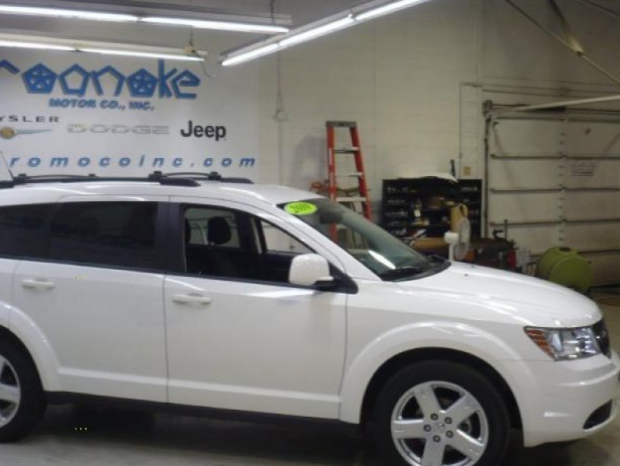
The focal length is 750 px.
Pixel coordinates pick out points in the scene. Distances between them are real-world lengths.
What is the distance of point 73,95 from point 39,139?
0.64 m

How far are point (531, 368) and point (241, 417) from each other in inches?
65.7

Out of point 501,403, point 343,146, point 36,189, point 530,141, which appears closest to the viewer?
point 501,403

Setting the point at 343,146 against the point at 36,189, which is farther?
the point at 343,146

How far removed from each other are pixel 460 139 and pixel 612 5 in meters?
3.91

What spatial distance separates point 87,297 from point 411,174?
22.2 feet

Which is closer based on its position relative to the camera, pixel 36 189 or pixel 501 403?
pixel 501 403

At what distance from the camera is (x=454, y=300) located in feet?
13.9

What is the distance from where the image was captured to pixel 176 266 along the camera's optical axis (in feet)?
15.2

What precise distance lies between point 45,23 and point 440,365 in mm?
6220

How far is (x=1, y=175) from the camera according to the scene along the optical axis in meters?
8.15

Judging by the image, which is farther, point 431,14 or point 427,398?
point 431,14

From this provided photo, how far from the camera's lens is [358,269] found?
4402mm

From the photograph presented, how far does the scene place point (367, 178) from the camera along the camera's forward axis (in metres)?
10.4

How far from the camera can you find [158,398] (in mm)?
4589

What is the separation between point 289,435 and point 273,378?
38.4 inches

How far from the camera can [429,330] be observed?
4159 millimetres

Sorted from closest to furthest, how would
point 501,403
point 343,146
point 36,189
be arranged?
point 501,403 → point 36,189 → point 343,146

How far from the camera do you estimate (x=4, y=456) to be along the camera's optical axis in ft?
15.5

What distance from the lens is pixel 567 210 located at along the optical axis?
12431 mm

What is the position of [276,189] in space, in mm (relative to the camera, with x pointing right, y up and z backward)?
(-227, 295, -5149)

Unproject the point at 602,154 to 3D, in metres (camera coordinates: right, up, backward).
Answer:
(4.88, 1.31, -12.83)

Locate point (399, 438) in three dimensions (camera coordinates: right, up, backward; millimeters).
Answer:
(497, -1141, -4240)
